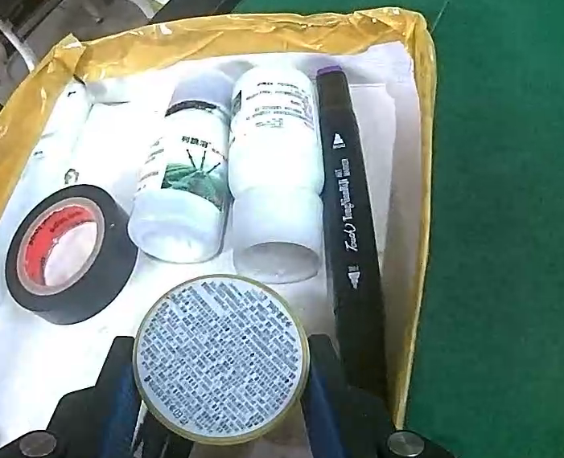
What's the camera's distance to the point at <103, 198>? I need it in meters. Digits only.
0.179
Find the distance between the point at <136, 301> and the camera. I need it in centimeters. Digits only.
16.9
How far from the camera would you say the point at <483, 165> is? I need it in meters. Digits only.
0.160
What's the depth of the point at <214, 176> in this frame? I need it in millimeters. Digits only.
172
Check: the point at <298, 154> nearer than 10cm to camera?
no
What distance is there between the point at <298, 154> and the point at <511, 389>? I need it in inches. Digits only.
3.9
